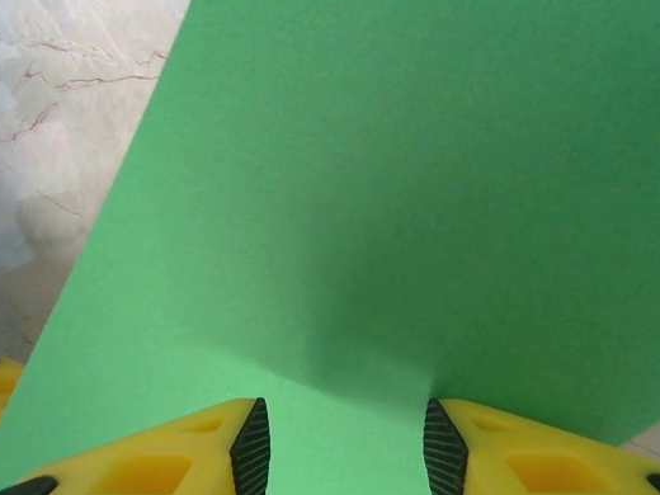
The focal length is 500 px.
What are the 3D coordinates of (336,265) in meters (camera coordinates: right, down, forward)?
(0.001, 0.003, 0.090)

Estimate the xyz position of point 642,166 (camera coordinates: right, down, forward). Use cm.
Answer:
(4.0, -1.0, 6.2)

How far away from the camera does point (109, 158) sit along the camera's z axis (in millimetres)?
107

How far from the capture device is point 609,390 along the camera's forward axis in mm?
75

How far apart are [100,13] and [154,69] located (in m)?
0.015

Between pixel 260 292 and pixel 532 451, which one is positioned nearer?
pixel 532 451

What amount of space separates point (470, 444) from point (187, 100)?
75mm

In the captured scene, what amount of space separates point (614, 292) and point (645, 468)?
0.023 meters

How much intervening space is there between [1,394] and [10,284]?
3.3 centimetres

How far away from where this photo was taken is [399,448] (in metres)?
0.099

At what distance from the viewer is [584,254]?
0.069 metres

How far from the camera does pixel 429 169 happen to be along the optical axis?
0.075 m

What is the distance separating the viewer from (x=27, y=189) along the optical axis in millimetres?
126

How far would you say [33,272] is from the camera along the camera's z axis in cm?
14.0

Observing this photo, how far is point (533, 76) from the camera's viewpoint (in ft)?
0.209

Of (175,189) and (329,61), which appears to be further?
(175,189)

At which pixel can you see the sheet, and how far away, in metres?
[448, 156], 0.073 metres
